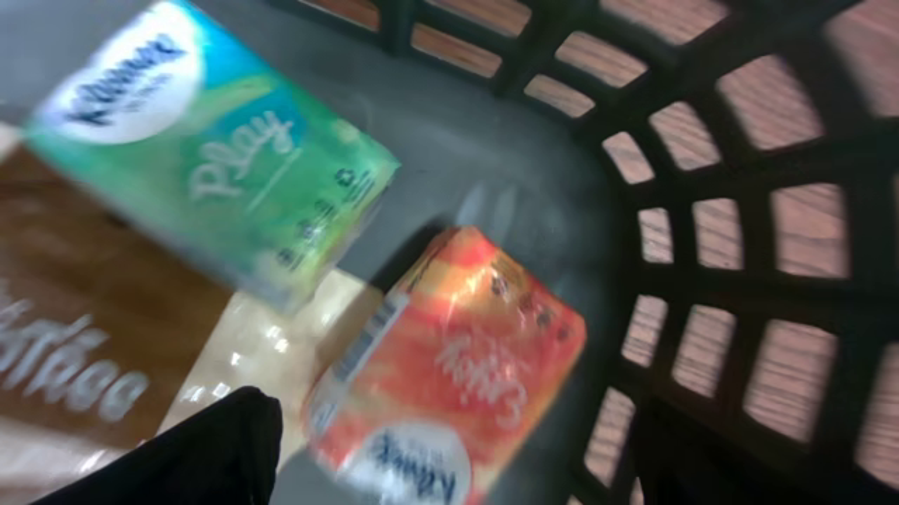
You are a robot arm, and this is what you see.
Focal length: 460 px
<question>How far is it from the fingertips to the green Kleenex tissue pack @ (211, 155), in cm? Answer in JSON.</question>
<answer>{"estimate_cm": 8.4}</answer>
<question>Would the gripper have to move left or right to meet the brown packet? Answer in JSON.</question>
<answer>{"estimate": "left"}</answer>
<question>The orange tissue pack @ (450, 372) — depth, in cm? Answer in JSON.</question>
<answer>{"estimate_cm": 12.5}</answer>
<question>gripper axis vs the orange tissue pack @ (450, 372): inside 3 centimeters? Answer in JSON.</question>
<answer>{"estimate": true}</answer>
